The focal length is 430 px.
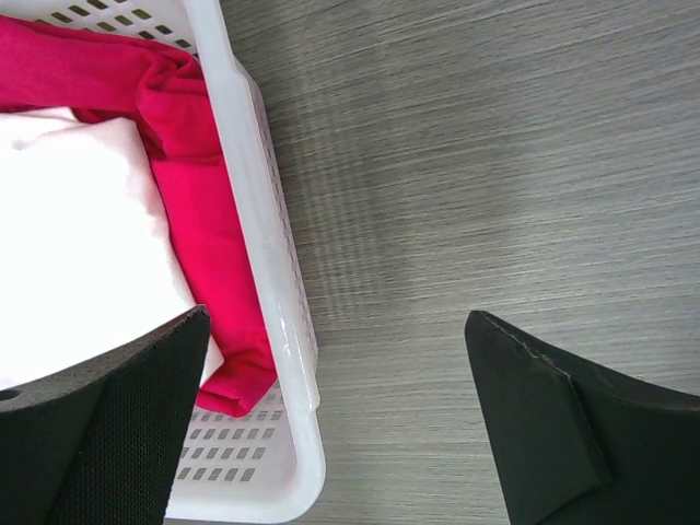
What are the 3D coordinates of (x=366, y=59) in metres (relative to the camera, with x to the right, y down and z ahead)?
(0.009, -0.118, 0.245)

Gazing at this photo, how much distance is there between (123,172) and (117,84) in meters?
0.04

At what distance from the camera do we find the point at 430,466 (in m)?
0.30

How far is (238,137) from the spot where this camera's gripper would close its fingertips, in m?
0.08

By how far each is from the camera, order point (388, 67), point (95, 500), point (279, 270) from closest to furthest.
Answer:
point (95, 500)
point (279, 270)
point (388, 67)

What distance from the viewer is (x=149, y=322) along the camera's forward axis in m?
0.25

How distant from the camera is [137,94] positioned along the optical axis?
0.731 feet

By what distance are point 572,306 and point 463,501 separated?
6.26 inches

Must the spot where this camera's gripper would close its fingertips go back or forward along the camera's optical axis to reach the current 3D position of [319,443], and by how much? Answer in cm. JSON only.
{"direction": "forward", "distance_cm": 4.4}

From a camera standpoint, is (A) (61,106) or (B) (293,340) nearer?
(B) (293,340)

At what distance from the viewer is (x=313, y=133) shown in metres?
0.26

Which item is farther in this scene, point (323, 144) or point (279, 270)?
point (323, 144)

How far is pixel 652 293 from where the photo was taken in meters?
0.23

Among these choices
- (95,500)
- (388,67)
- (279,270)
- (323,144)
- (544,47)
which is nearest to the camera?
(95,500)

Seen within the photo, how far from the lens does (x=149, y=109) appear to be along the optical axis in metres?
0.22

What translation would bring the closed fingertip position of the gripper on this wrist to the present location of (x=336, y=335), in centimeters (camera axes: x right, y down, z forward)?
(-0.7, 3.0, 14.5)

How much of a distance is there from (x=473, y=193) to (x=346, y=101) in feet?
0.30

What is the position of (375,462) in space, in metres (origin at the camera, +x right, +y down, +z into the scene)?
(0.018, 0.143, 0.311)

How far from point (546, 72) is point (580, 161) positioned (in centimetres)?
5.0

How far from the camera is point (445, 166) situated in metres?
0.25

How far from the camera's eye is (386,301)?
0.913 ft

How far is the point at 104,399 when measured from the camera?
82 millimetres

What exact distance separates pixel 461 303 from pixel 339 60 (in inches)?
6.39

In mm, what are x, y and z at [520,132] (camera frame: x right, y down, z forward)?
(92, -72, 233)

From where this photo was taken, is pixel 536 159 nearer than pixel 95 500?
No

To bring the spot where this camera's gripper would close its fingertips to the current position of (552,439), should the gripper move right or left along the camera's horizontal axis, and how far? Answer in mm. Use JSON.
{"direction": "right", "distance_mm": 46}

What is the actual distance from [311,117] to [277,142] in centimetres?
2.8
